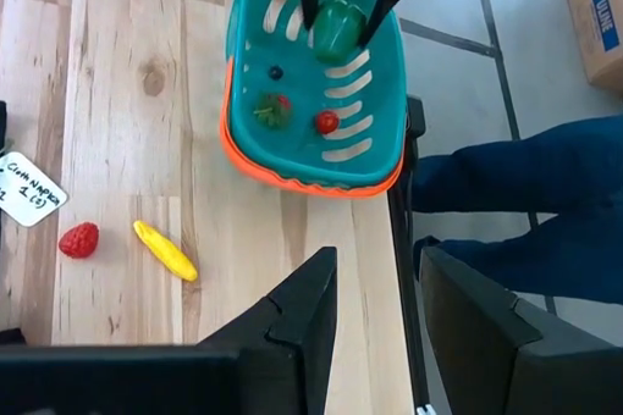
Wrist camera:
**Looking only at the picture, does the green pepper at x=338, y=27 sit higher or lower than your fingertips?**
higher

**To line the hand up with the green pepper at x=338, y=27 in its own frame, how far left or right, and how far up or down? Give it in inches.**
left 0.8 in, then up 3.0 in

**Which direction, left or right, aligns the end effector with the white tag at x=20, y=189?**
left

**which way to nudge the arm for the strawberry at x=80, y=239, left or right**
left

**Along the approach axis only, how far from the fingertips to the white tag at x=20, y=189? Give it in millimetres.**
178 mm

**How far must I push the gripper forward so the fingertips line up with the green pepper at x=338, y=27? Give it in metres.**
0.261 m

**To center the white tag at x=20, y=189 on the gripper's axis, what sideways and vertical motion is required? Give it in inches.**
left 10.1 in, then down 1.5 in

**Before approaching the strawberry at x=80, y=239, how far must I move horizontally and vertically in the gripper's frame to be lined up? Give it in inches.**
left 8.3 in, then down 2.9 in

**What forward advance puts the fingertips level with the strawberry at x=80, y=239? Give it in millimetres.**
166 mm

